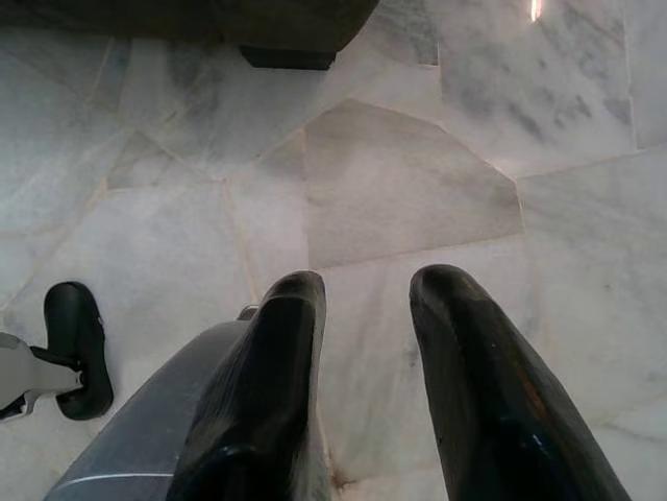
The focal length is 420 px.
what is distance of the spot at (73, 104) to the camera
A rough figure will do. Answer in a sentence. Along the camera's viewing axis, the spot at (73, 104) is 63 cm out.
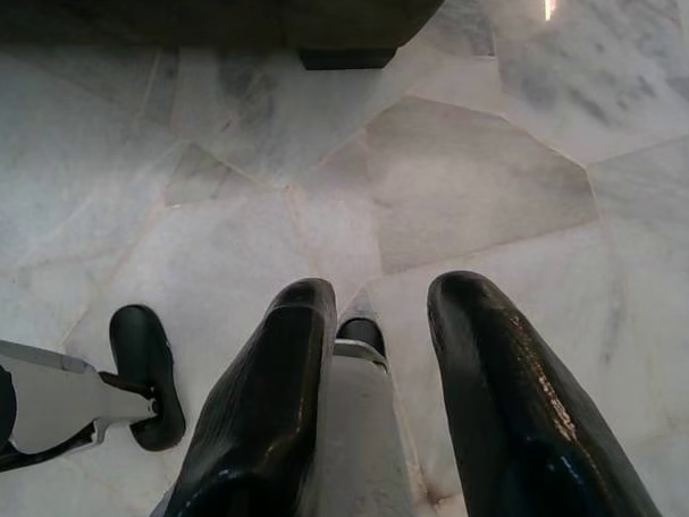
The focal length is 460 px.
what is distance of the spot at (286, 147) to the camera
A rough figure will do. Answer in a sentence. Along the camera's viewing axis, the spot at (286, 147) is 67 cm out.
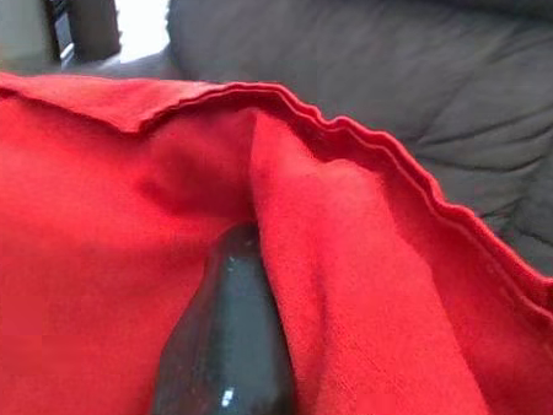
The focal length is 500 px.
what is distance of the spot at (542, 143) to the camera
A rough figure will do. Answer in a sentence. Along the camera's viewing axis, the spot at (542, 143) is 58 cm out.
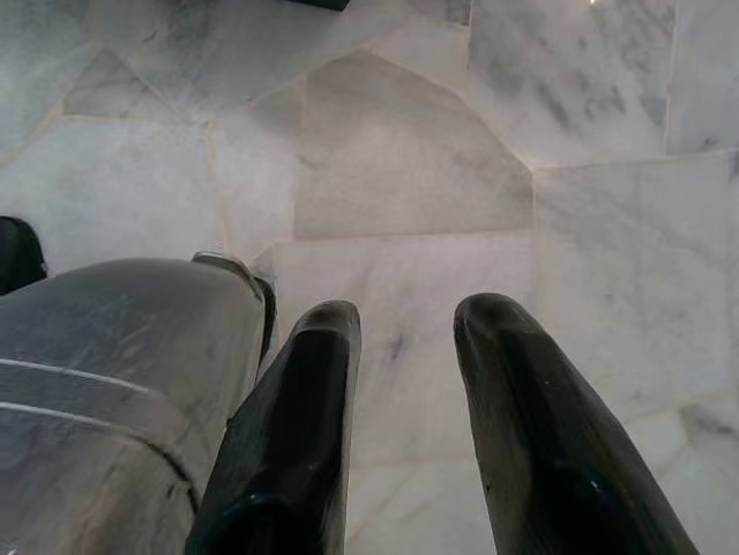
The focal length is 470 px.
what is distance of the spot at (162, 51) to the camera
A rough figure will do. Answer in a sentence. Along the camera's viewing axis, the spot at (162, 51) is 60 cm out.
